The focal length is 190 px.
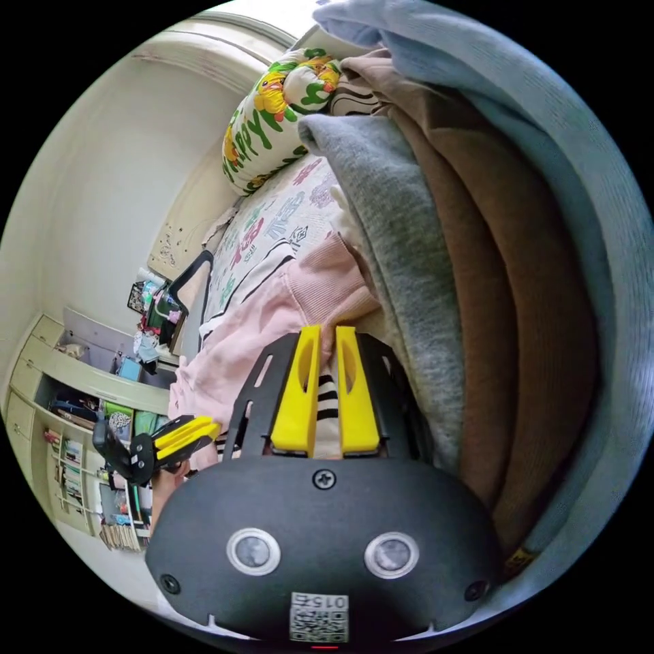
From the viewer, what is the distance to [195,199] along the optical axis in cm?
144.0

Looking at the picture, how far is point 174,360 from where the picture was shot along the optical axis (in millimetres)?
1914

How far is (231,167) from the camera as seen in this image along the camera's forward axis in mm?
980

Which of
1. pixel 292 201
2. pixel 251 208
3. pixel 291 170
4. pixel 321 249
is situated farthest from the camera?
pixel 251 208

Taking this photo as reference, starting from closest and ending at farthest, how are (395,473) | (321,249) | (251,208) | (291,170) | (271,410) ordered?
1. (395,473)
2. (271,410)
3. (321,249)
4. (291,170)
5. (251,208)

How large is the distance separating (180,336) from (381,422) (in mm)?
2319

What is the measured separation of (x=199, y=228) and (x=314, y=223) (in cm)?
207.2

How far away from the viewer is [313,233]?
1.024 ft

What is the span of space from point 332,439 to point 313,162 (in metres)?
0.79

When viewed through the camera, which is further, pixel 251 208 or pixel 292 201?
pixel 251 208

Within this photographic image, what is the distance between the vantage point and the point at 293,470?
45mm

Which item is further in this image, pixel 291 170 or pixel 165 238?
pixel 165 238

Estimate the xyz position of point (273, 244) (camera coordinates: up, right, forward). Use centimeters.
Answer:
(19.7, -12.6, 41.2)

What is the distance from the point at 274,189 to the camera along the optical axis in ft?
2.45

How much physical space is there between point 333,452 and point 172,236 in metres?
2.49

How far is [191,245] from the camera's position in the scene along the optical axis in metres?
1.68

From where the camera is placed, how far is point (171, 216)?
143.7cm

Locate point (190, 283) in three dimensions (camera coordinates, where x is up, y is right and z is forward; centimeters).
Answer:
(41.0, -121.4, 141.3)

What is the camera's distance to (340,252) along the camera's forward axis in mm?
175

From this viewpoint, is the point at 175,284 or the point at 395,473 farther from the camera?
the point at 175,284

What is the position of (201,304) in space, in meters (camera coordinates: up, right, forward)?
(0.144, -0.718, 0.954)

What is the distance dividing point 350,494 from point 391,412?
0.116 ft

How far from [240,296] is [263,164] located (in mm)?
1041
